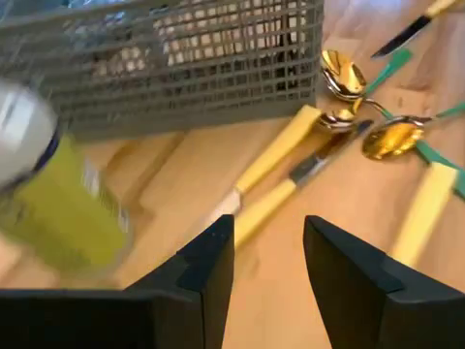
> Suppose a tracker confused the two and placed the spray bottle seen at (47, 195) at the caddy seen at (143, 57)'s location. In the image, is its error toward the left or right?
right
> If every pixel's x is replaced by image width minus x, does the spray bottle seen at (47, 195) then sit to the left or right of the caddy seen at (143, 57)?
right
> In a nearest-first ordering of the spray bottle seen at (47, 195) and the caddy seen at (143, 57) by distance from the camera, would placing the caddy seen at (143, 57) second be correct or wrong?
correct
